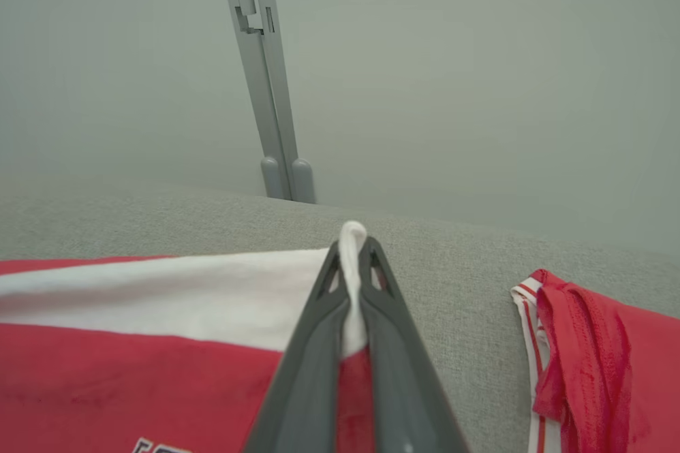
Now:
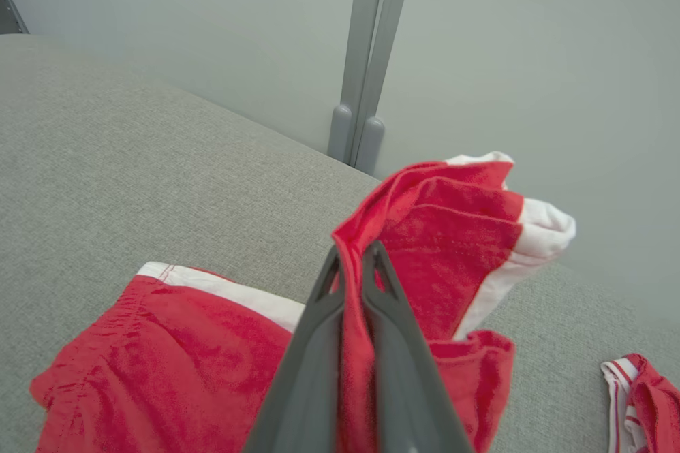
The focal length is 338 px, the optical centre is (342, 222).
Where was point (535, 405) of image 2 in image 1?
[443, 344]
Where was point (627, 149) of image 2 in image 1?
[517, 115]
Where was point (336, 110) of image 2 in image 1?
[263, 163]
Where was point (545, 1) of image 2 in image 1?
[392, 16]
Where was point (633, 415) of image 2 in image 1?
[541, 324]
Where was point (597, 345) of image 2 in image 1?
[507, 277]
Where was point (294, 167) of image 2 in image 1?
[197, 205]
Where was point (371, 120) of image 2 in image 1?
[296, 162]
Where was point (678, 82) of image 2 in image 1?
[529, 42]
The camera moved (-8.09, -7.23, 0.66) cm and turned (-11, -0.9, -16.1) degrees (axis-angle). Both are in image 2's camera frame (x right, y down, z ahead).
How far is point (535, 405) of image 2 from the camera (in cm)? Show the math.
In image 1: (443, 344)
Lens distortion: small
Corrected for the turn = (443, 344) rotated by (11, 0.9, 16.1) degrees = (416, 298)
Disparity in x = 416 − 535 = -119 px
Pixels from centre = 416 − 342 = 74 px
Depth = (focal length × move right − pixels from centre × move ahead) ÷ disparity = (338 × (-8.09) − 74 × 0.66) ÷ (-119) = (-2734.42 − 48.84) ÷ (-119) = -2783.26 ÷ (-119) = 23.4 cm
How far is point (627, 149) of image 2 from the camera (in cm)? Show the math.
In image 1: (517, 115)
Lens distortion: too large to triangulate
Depth ≈ 47.2 cm
